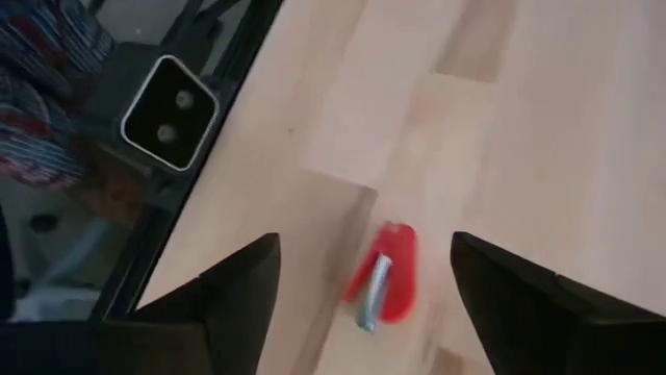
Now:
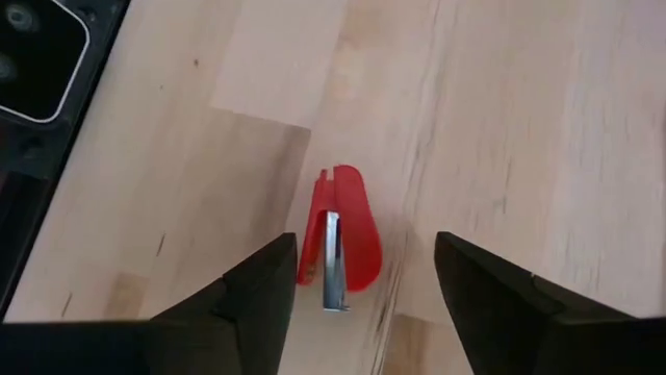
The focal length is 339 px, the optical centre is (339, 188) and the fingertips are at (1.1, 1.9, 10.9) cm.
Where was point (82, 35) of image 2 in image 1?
[212, 108]
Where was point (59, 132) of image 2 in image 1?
[187, 177]
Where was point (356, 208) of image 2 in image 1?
[405, 258]
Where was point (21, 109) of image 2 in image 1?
[171, 161]
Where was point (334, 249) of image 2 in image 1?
[379, 285]
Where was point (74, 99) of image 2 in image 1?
[201, 153]
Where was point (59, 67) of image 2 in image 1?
[196, 130]
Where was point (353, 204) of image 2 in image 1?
[403, 254]
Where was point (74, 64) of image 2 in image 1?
[205, 128]
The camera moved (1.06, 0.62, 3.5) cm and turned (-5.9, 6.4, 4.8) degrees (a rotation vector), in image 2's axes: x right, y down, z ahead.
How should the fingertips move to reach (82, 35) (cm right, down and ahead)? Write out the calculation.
Match in image 1: (212, 108)
Lens distortion: small
Corrected for the turn = (212, 108) rotated by (5.9, -6.4, -4.8) degrees = (154, 78)
Parallax in x = 154 - 82 = 72 px
Pixels from centre = 154 - 339 = -185 px
Depth = (focal length * move right - pixels from centre * move ahead) / parallax = (339 * 1.06 - (-185) * 3.5) / 72 = (359.34 - (-647.5)) / 72 = 1006.84 / 72 = 14.0 cm
Right of the camera ≈ -10.8 cm
Down from the camera ≈ -6.4 cm
From the fingertips = (right, down, depth) - fingertips = (-10.8, -6.4, 14.0) - (1.1, 1.9, 10.9) = (-11.9, -8.3, 3.1) cm
If I closed now, would that point be between the fingertips? no
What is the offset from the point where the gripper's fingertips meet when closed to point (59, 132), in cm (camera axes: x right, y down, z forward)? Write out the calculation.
Match in image 1: (187, 177)
Lens distortion: small
Corrected for the turn = (187, 177) rotated by (5.9, -6.4, -4.8) degrees = (136, 155)
Parallax in x = 136 - 59 = 77 px
Pixels from centre = 136 - 339 = -203 px
Depth = (focal length * move right - pixels from centre * move ahead) / parallax = (339 * 1.06 - (-203) * 3.5) / 77 = (359.34 - (-710.5)) / 77 = 1069.84 / 77 = 13.9 cm
Right of the camera ≈ -11.7 cm
Down from the camera ≈ -2.3 cm
From the fingertips = (right, down, depth) - fingertips = (-11.7, -2.3, 13.9) - (1.1, 1.9, 10.9) = (-12.8, -4.2, 3.0) cm
If I closed now, would that point be between the fingertips? no
